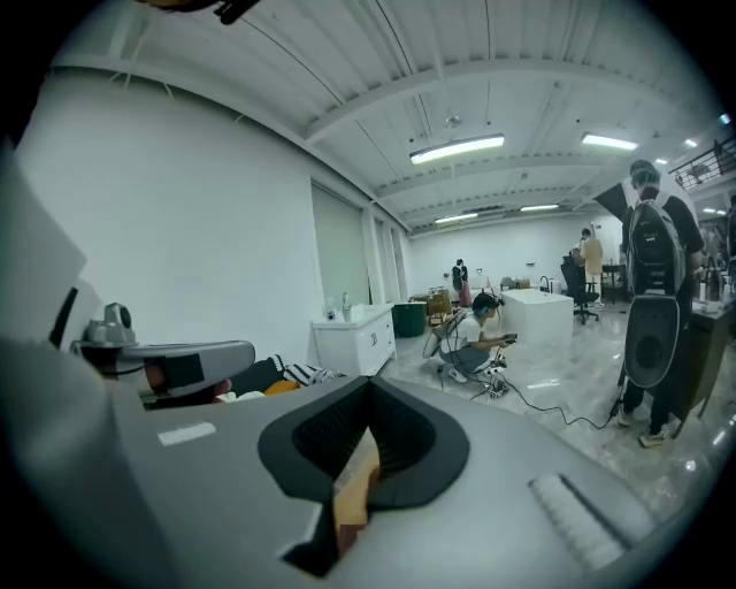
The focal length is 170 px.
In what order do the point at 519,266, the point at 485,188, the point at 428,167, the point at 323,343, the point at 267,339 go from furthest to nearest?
1. the point at 519,266
2. the point at 485,188
3. the point at 428,167
4. the point at 323,343
5. the point at 267,339

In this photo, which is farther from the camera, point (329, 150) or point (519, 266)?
point (519, 266)

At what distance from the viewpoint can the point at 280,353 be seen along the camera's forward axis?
4.128ft

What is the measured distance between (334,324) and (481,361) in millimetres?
1433

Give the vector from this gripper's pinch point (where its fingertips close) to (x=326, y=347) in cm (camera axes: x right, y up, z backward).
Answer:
(-42.5, -46.5, -146.6)

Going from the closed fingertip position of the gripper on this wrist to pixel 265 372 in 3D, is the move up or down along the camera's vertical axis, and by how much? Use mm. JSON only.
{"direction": "down", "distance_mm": 499}

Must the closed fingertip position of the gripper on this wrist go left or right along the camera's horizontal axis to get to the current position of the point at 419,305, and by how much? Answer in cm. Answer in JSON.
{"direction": "right", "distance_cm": 80.6}

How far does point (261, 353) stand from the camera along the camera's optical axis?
111.7 cm

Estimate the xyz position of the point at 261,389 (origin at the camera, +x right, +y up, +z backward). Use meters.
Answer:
(-0.721, -0.631, -0.947)

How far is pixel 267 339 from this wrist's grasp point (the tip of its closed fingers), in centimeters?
136.2

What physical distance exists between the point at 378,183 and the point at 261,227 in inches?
94.19

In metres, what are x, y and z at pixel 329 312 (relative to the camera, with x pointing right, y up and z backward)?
(-0.441, -0.202, -1.776)

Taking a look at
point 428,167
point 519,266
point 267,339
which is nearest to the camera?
point 267,339

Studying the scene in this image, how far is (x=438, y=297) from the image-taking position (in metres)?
3.725

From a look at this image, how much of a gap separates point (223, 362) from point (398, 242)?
4.636 metres

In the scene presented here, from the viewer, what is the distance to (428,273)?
4.930 meters

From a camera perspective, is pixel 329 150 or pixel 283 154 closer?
pixel 283 154

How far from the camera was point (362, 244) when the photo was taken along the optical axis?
125.20 inches

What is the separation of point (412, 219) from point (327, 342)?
3.929m

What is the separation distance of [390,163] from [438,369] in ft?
9.499

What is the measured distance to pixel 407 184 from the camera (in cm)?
277.4

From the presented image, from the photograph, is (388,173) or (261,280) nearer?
(261,280)

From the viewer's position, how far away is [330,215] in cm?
234.7

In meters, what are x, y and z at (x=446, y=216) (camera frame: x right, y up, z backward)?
(1.963, 2.001, -4.196)

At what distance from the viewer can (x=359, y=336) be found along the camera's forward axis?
4.870 ft

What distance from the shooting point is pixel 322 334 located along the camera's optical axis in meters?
1.576

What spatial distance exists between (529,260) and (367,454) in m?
5.391
